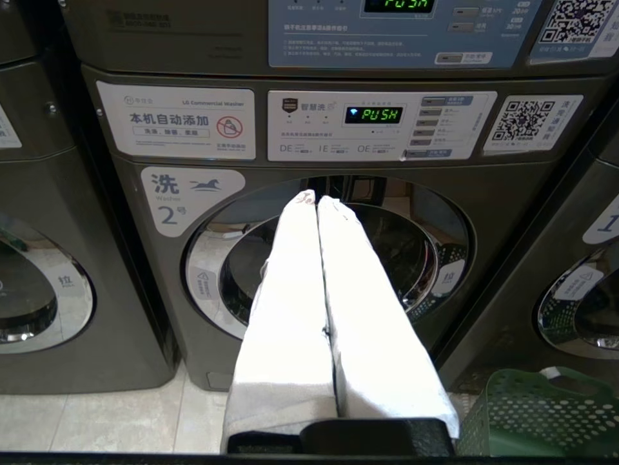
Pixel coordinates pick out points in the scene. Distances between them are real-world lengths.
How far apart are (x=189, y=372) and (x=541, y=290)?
34.86 inches

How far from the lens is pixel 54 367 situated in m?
1.023

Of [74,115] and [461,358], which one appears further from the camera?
[461,358]

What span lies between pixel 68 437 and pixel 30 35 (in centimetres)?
107.2

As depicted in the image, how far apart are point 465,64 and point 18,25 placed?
1.656 feet

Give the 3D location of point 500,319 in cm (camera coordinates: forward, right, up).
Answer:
(97.5, 42.5, -19.5)

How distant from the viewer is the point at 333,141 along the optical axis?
0.558 m

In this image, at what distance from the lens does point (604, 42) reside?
504 mm

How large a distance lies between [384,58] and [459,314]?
717 mm

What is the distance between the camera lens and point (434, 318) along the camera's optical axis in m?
0.964

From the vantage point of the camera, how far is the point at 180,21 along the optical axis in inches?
16.79

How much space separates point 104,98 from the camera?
49.8 cm

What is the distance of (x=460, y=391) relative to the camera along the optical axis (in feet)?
4.207

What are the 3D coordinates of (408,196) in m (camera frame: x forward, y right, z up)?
(0.663, 0.150, 0.056)

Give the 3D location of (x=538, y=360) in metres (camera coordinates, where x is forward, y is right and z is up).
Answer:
(1.076, 0.563, -0.315)

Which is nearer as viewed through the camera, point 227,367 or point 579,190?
point 579,190

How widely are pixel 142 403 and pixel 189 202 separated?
2.708 ft

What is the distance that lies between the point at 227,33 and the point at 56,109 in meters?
0.266

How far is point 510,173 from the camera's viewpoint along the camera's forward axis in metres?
0.647

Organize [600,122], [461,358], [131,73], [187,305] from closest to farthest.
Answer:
[131,73], [600,122], [187,305], [461,358]

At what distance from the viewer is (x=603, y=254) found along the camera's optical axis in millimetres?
778

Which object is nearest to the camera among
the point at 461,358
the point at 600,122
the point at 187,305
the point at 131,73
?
the point at 131,73

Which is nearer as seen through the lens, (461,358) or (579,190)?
(579,190)
